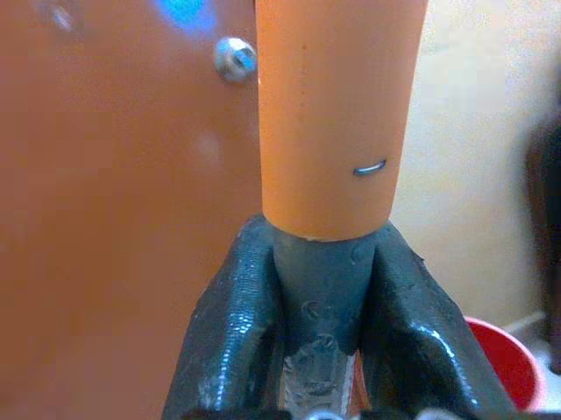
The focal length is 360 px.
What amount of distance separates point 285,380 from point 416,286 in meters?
0.04

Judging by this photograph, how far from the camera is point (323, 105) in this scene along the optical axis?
0.176 feet

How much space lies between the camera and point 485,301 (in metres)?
0.86

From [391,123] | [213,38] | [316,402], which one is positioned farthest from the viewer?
[213,38]

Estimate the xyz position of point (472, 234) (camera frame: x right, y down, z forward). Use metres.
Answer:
(0.419, 0.054, 0.794)

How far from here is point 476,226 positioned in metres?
0.79

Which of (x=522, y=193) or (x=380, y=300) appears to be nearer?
(x=380, y=300)

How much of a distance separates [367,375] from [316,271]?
0.091ft

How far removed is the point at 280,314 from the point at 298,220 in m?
0.02

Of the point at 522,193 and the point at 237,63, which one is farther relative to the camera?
the point at 522,193

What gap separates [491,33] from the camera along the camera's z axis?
2.098 feet

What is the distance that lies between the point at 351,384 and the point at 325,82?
0.07m

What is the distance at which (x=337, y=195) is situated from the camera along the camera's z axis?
5.8cm

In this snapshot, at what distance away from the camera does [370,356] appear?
0.07 m

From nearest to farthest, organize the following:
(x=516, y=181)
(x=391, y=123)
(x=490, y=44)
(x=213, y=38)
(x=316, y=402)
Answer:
(x=391, y=123) < (x=316, y=402) < (x=213, y=38) < (x=490, y=44) < (x=516, y=181)

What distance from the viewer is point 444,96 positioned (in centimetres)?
65.4

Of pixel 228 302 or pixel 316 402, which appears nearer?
pixel 228 302

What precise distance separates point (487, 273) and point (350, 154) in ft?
3.04

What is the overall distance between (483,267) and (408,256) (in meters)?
0.89

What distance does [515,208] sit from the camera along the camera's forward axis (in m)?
0.81

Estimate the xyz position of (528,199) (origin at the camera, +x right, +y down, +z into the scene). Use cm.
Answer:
(54.9, -2.3, 79.8)

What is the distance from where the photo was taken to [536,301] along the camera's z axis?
2.966 ft

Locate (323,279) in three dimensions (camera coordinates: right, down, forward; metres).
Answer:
(0.007, 0.013, 0.065)
